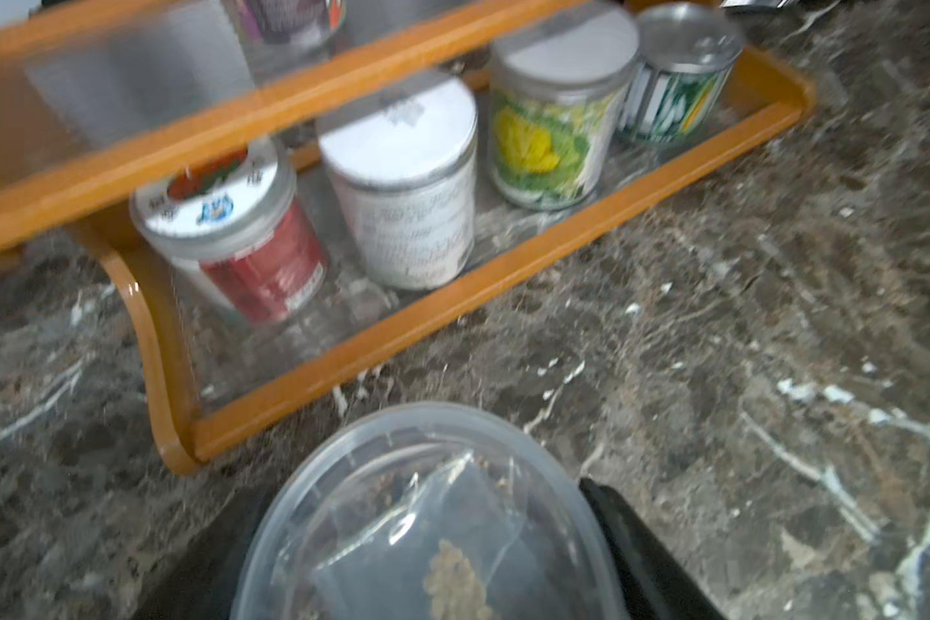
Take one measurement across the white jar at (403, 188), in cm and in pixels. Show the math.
True size ≈ 7.4 cm
Edges: (343, 212), (475, 162)
Size in the image = √((475 − 343)² + (212 − 162)²) = 141 px
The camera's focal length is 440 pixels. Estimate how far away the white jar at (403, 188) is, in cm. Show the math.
Depth = focal length × true size ÷ size in the image = 440 × 7.4 ÷ 141 = 23.1 cm
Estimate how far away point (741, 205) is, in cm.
31.9
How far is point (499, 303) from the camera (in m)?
0.29
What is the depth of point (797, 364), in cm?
25.5
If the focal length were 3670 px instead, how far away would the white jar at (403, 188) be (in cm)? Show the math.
Depth = focal length × true size ÷ size in the image = 3670 × 7.4 ÷ 141 = 192.6 cm
